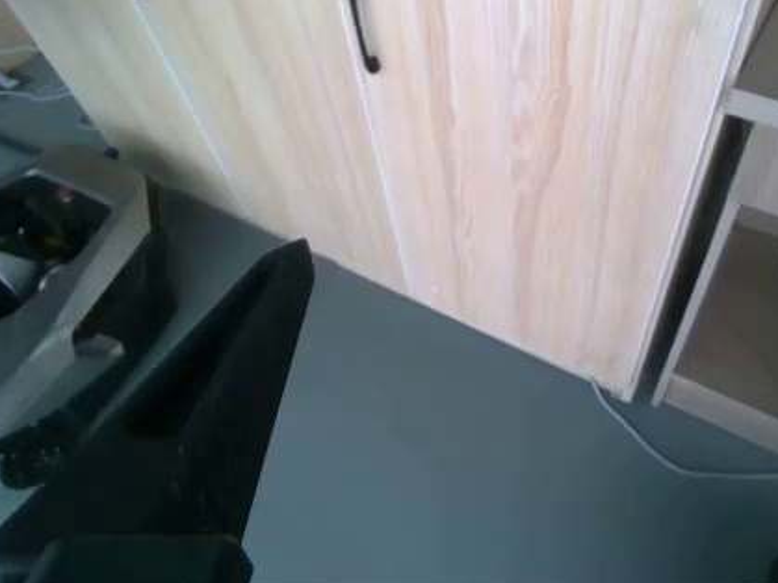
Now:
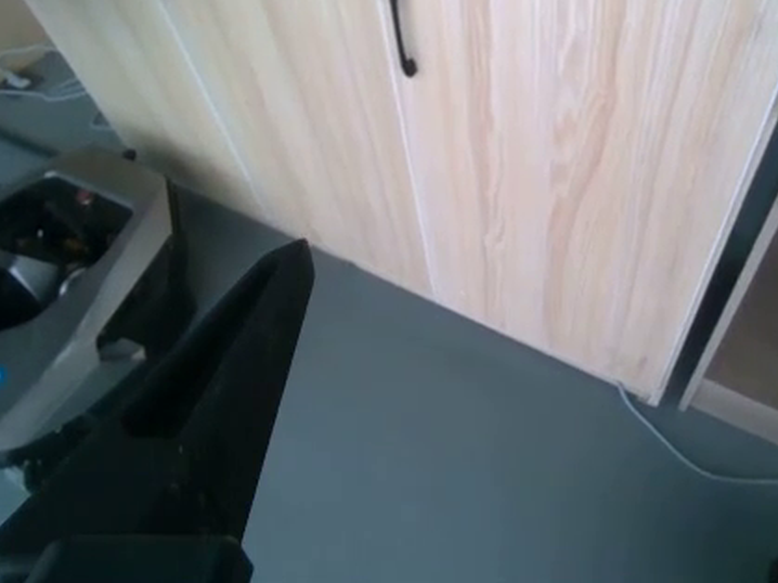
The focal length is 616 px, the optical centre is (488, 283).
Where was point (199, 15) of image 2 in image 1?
[172, 14]
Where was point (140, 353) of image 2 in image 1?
[118, 349]
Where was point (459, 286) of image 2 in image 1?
[433, 283]
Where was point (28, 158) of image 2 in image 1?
[14, 157]
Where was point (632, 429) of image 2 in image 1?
[606, 426]
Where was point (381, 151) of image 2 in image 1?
[351, 148]
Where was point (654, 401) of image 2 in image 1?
[627, 397]
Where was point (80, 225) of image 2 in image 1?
[60, 222]
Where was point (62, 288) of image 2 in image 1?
[41, 284]
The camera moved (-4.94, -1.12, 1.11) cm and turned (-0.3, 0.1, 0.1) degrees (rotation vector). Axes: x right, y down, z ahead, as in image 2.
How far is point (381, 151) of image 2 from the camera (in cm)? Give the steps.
In image 1: (351, 148)
Lens distortion: small
Without the rotation = (351, 148) rotated by (0.3, -0.1, -0.1) degrees = (349, 145)
Shift in x = 349 − 381 = -32 px
Pixels from centre = 349 − 488 = -139 px
Depth = (focal length × move right − pixels from centre × move ahead) / shift = (616 × (-4.94) − (-139) × 1.11) / (-32) = (-3043.04 − (-154.29)) / (-32) = -2888.75 / (-32) = 90.3 cm
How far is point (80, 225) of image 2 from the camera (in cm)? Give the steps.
In image 1: (60, 222)
Lens distortion: small
Without the rotation = (60, 222) rotated by (0.3, -0.1, -0.1) degrees = (58, 219)
Shift in x = 58 − 80 = -22 px
Pixels from centre = 58 − 488 = -430 px
Depth = (focal length × move right − pixels from centre × move ahead) / shift = (616 × (-4.94) − (-430) × 1.11) / (-22) = (-3043.04 − (-477.3)) / (-22) = -2565.74 / (-22) = 116.6 cm
